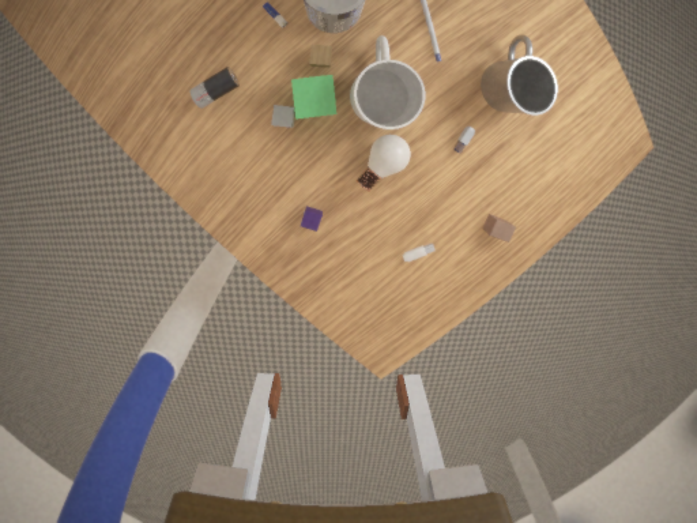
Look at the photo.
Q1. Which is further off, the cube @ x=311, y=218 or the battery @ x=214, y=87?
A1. cube

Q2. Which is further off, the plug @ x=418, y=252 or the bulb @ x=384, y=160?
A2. plug

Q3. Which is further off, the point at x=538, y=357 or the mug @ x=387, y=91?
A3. point at x=538, y=357

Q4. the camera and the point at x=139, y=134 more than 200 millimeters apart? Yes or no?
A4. yes

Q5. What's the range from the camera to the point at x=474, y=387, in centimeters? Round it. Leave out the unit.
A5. 189

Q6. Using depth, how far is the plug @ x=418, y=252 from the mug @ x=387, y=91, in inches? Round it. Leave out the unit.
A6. 10

